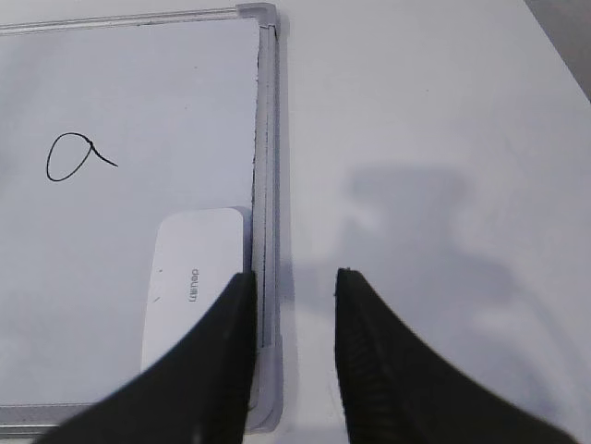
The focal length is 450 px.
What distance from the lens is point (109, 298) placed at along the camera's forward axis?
331mm

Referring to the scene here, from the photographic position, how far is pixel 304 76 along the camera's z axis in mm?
461

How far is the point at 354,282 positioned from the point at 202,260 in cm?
21.5

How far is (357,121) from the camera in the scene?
0.42 metres

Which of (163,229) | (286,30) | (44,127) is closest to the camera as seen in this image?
(163,229)

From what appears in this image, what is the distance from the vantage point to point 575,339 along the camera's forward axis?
0.30 m

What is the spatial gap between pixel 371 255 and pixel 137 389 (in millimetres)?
284

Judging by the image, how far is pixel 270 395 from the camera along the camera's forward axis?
28.0 cm

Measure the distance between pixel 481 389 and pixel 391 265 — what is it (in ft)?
0.89

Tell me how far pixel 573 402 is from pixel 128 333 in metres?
0.29

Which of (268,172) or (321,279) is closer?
(321,279)

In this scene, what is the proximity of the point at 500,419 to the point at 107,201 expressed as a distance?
1.216ft

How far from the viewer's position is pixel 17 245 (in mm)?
361

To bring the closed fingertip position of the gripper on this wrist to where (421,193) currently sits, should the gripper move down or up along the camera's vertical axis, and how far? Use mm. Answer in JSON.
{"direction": "up", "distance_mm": 35}

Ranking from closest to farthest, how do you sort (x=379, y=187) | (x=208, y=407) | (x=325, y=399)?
(x=208, y=407) → (x=325, y=399) → (x=379, y=187)

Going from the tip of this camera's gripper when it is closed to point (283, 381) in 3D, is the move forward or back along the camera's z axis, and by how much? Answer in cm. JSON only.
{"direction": "forward", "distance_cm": 17.1}

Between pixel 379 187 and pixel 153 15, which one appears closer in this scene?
pixel 379 187

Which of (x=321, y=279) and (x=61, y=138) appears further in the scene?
(x=61, y=138)

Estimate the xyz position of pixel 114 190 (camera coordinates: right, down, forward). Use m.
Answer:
(-0.155, -0.013, 0.386)

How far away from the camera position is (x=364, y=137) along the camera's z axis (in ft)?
1.35

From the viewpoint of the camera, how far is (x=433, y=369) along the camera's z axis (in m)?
0.07

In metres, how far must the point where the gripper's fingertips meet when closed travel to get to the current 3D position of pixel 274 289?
0.21

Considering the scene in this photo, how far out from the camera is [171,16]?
0.53 meters

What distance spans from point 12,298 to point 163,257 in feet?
0.41

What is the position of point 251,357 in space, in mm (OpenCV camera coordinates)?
(-11, 37, 110)

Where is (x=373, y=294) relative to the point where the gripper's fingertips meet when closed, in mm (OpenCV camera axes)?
(18, -5, -18)

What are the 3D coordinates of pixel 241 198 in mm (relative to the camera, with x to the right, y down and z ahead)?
(-46, -6, 372)
